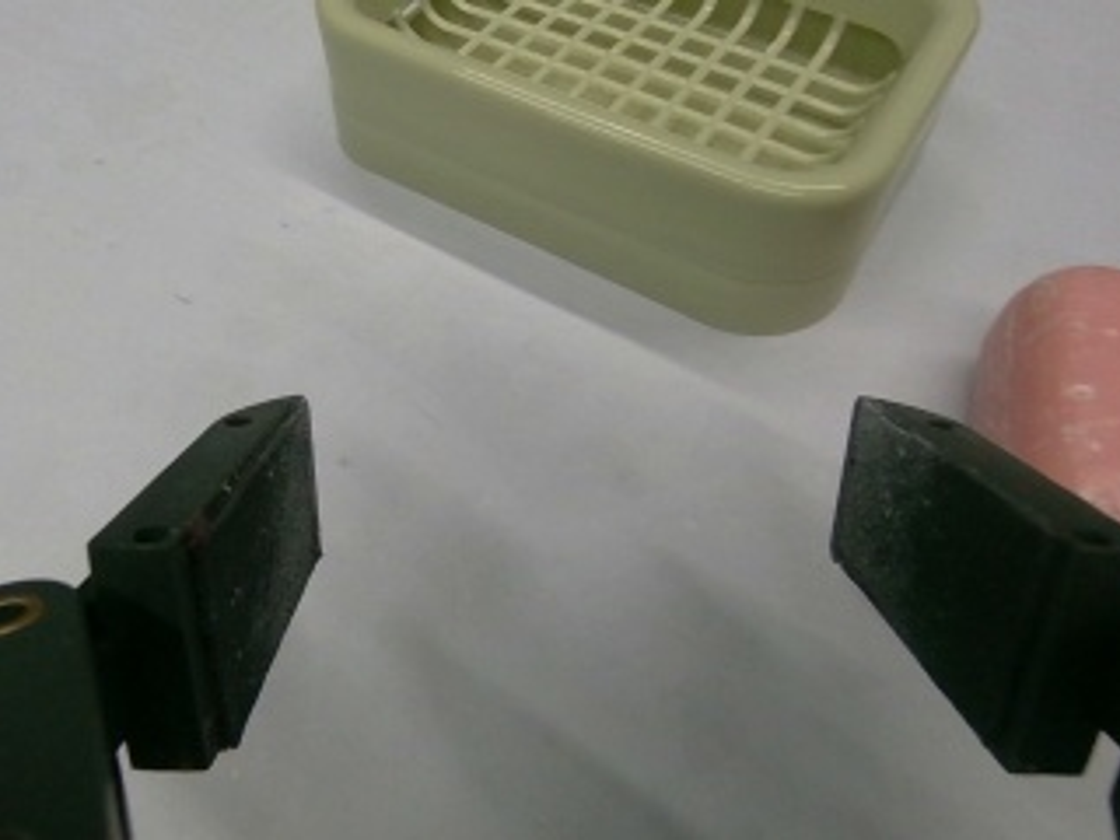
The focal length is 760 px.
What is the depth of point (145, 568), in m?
0.063
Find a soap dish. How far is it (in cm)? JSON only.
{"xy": [635, 169], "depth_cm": 13.2}
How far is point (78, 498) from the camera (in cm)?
13.3
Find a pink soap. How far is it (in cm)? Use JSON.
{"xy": [1114, 386], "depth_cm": 10.4}
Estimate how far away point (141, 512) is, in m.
0.069
